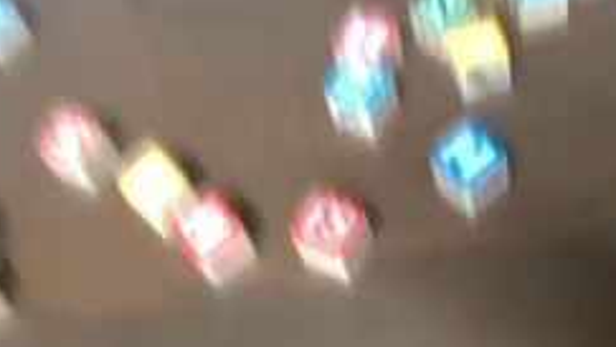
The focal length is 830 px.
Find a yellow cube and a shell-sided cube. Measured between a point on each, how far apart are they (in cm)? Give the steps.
Yellow cube: at (153, 186), depth ~ 46.0 cm
Shell-sided cube: at (470, 153), depth ~ 43.4 cm
Gap in the image plane ~ 17.4 cm
Depth gap = 46.0 - 43.4 = 2.6 cm
Straight-line distance = sqrt(gap in the image plane**2 + depth gap**2) = sqrt(17.4**2 + 2.6**2) = 17.6 cm
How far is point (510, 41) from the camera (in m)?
0.508
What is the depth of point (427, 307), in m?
0.427
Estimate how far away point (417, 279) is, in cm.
43.6
